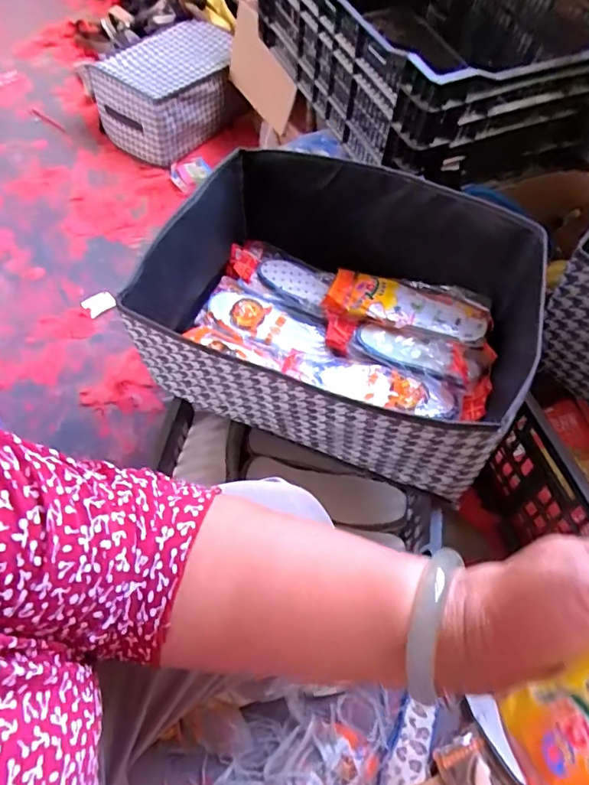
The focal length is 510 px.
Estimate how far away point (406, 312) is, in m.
0.677
